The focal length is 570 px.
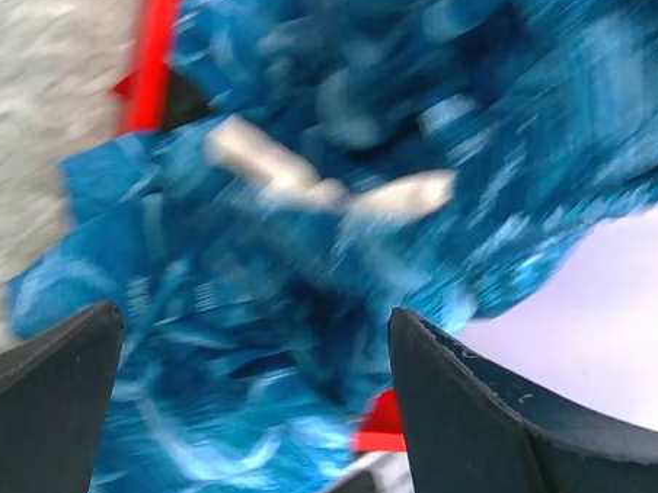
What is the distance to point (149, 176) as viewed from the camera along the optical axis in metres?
0.293

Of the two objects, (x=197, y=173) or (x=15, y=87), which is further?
(x=15, y=87)

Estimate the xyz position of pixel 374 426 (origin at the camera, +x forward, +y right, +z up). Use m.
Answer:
(0.442, 0.035, -0.139)

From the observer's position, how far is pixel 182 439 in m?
0.276

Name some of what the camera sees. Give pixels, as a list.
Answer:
- blurred shorts (236, 262)

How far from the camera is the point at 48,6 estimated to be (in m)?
0.356

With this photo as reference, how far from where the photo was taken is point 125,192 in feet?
0.946

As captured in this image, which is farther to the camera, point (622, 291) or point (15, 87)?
point (622, 291)

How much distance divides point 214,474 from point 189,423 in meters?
0.035

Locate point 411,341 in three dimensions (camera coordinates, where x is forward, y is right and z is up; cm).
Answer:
(12.7, 1.8, -2.1)

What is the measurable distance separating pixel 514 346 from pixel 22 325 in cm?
50.7

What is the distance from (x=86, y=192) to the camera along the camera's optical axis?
11.22 inches

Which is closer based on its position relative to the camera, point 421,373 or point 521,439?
point 521,439

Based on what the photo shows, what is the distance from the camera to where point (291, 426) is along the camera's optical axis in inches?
13.12

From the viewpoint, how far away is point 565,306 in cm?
58.1

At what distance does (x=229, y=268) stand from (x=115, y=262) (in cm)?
5.8

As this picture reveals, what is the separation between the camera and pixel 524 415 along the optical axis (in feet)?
0.269
